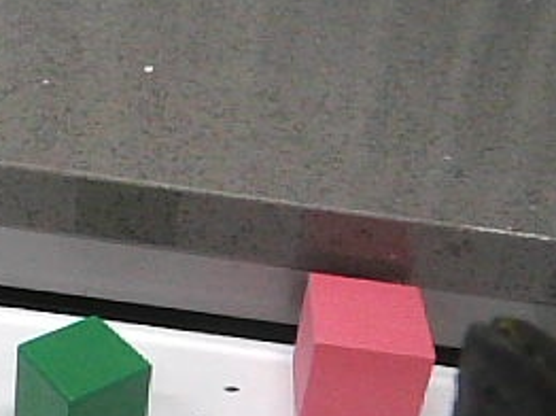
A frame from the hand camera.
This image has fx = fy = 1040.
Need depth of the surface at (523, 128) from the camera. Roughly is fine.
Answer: 28 inches
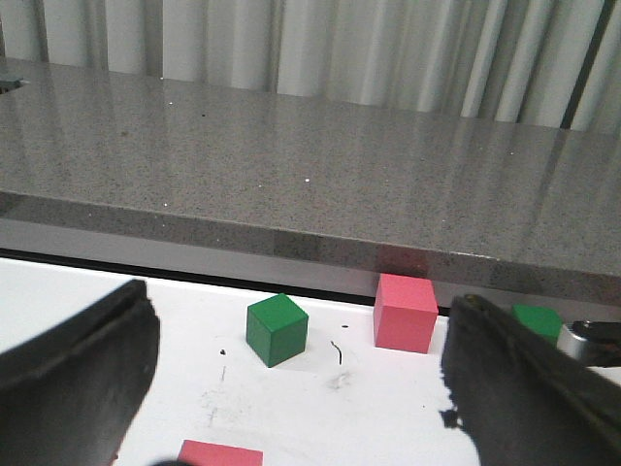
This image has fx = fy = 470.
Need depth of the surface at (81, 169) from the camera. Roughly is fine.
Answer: 26 inches
